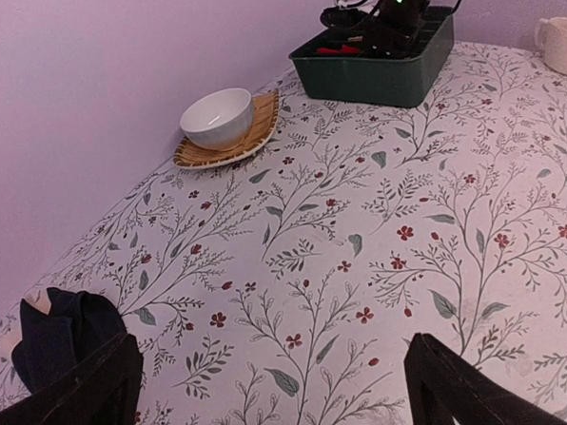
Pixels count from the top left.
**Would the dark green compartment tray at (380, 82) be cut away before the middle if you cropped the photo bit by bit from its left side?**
No.

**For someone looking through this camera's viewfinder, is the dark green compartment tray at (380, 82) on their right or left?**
Right.

